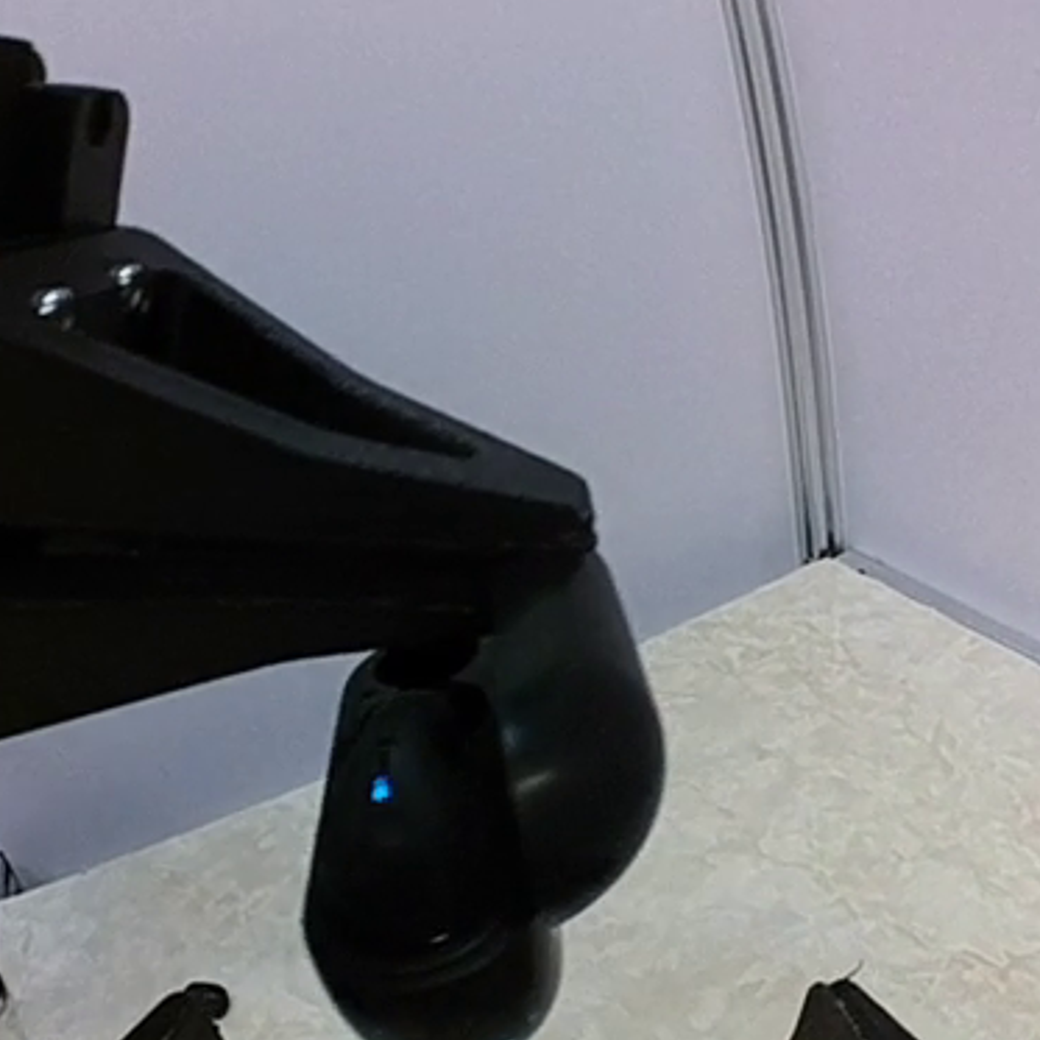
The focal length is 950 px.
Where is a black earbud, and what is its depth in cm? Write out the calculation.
Pixel: (489, 801)
Edges: (330, 778), (645, 837)
Size in pixels = sqrt((645 - 330)**2 + (837 - 778)**2) = 320 px
Real size ~ 2.8 cm
Depth = focal length * real size / size in pixels = 950 * 2.8 / 320 = 8.3 cm
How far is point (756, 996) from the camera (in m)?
0.406
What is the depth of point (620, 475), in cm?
73.0
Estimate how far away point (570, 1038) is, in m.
0.409
